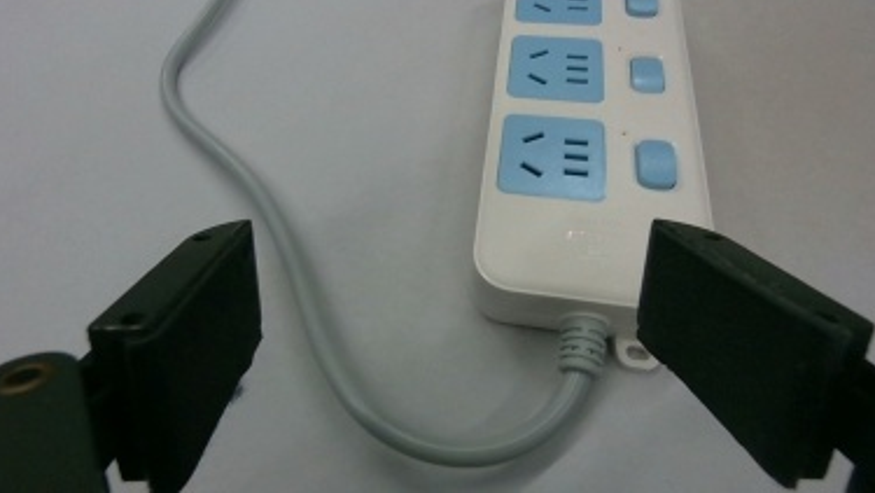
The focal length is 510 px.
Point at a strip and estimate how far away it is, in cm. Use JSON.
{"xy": [575, 108], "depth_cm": 18.3}
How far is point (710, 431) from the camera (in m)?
0.149
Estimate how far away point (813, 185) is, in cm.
19.1
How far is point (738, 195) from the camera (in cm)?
19.1
